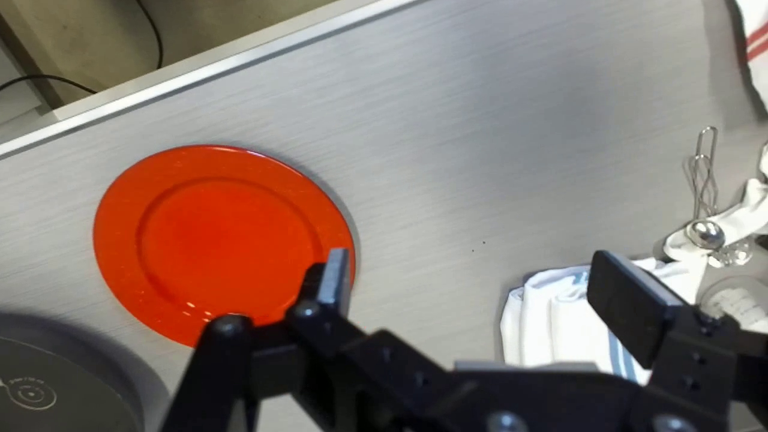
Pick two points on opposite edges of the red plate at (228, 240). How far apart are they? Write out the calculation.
Real size ≈ 24.9 cm
Edge pixels: (101, 272), (332, 201)
Apparent size = √((332 - 101)² + (272 - 201)²) = 242 px
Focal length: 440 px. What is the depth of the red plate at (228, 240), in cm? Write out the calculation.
Depth = focal length · real size / apparent size = 440 · 24.9 / 242 = 45.3 cm
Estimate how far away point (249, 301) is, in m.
0.494
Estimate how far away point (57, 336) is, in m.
0.495
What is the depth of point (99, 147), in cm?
40.4
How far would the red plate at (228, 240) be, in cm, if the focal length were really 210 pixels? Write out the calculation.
Depth = focal length · real size / apparent size = 210 · 24.9 / 242 = 21.6 cm
